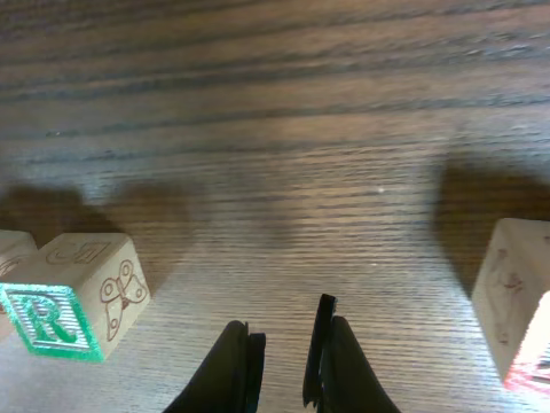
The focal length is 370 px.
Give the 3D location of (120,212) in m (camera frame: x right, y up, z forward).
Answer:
(-0.052, -0.002, 0.125)

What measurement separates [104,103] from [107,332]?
0.070 metres

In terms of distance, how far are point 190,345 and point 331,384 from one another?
0.325ft

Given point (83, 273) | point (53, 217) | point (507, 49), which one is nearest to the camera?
point (507, 49)

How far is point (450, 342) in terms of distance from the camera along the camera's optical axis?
12.1 centimetres

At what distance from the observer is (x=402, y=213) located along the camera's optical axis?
0.105 m

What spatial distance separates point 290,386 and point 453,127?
7.2 cm

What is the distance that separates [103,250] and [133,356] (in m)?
0.062

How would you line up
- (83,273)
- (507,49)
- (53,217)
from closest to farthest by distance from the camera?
1. (507,49)
2. (83,273)
3. (53,217)

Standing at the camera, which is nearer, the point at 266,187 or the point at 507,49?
the point at 507,49

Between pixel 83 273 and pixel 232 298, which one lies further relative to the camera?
pixel 232 298

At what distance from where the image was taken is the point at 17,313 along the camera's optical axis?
0.112m

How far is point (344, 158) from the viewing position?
10.2 centimetres

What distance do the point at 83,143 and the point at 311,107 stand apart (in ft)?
0.240

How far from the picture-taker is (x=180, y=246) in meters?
0.126

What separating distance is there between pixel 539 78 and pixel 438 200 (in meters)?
0.035

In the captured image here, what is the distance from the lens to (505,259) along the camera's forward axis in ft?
0.305

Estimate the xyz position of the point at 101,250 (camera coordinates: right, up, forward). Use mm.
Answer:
(-57, -15, 120)

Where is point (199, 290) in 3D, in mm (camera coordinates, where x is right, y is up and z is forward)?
(-27, -30, 133)

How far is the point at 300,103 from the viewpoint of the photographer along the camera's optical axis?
0.319 feet

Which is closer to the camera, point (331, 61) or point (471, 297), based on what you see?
point (331, 61)

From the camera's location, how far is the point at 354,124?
9.7 centimetres

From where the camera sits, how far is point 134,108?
107 millimetres
